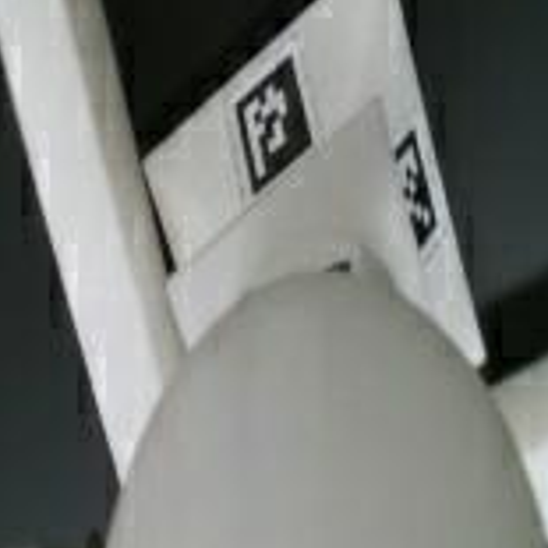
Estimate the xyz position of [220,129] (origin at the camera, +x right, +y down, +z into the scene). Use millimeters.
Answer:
(-17, -26, 181)

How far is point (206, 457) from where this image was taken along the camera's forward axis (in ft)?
0.213

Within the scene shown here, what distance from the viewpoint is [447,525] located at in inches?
2.41

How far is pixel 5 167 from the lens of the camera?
0.635ft

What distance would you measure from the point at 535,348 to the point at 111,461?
6.12 inches

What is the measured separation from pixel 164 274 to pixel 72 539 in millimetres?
75

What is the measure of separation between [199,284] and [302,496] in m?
0.077

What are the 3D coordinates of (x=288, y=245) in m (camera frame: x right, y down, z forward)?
(0.003, -0.004, 0.131)

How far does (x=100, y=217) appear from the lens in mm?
165

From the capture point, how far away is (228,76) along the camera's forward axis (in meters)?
0.185

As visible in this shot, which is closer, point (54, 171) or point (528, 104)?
point (54, 171)

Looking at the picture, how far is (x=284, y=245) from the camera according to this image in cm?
13.1

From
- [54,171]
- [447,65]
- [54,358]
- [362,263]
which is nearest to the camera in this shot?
[362,263]

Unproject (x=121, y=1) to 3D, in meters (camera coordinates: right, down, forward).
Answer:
(-0.049, -0.050, 0.183)

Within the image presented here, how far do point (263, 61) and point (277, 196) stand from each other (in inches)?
2.15

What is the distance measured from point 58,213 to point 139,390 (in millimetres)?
38

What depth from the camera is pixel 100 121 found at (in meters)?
0.166

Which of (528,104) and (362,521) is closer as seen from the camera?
(362,521)

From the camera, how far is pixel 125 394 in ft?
0.571

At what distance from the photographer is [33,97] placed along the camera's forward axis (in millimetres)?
158

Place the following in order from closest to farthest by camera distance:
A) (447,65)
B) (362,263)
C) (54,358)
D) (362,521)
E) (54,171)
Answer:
(362,521)
(362,263)
(54,171)
(447,65)
(54,358)

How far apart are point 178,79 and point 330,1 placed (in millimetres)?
52

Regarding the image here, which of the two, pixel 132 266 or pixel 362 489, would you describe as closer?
pixel 362 489
